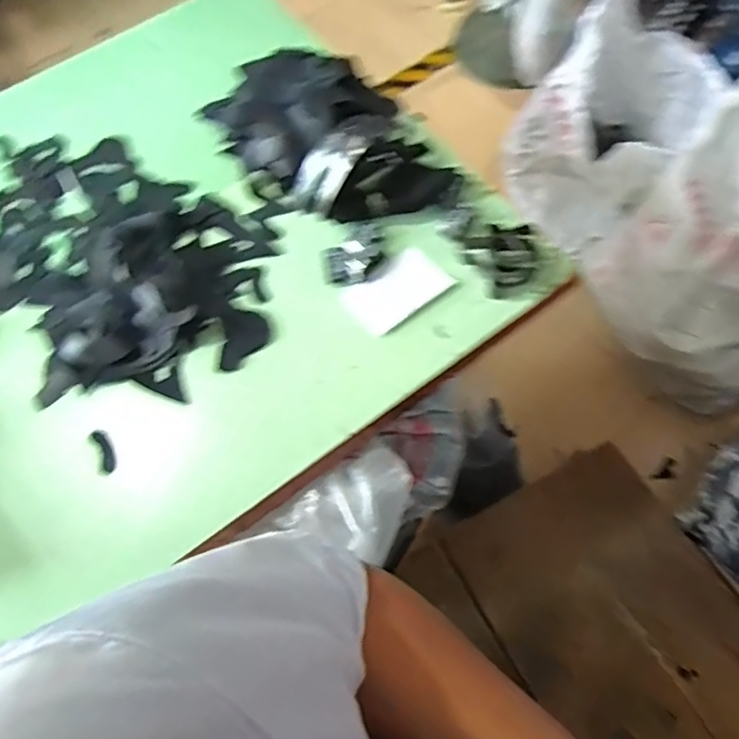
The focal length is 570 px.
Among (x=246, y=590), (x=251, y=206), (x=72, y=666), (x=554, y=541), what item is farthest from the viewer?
(x=554, y=541)

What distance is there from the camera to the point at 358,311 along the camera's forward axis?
0.911 meters

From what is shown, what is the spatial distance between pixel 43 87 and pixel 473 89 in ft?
4.762

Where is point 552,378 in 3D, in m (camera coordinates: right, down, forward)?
(0.557, 0.026, 1.729)

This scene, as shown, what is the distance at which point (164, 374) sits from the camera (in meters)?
0.884

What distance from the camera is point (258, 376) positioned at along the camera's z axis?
0.886 m

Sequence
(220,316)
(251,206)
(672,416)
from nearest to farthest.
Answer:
(220,316)
(251,206)
(672,416)

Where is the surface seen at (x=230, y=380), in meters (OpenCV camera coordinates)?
(-0.217, 0.018, 0.881)

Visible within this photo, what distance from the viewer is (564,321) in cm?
172.1

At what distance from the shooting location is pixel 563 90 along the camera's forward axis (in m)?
1.477

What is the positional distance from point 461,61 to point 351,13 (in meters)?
0.660

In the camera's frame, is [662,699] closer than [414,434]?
No

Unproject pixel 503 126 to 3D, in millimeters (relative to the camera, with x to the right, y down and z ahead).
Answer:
(482, -873, 2033)

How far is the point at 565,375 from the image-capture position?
67.63 inches

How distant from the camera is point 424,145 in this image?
1.053 meters

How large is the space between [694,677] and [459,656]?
4.043 ft

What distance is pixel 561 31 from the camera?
182.7 centimetres

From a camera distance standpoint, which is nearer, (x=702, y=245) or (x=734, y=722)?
(x=734, y=722)

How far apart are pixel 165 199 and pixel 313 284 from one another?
34.5 centimetres

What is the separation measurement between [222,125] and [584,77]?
902mm

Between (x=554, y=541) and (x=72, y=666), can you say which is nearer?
(x=72, y=666)

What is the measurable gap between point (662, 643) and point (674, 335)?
73.0cm

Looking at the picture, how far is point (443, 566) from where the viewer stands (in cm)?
129.5
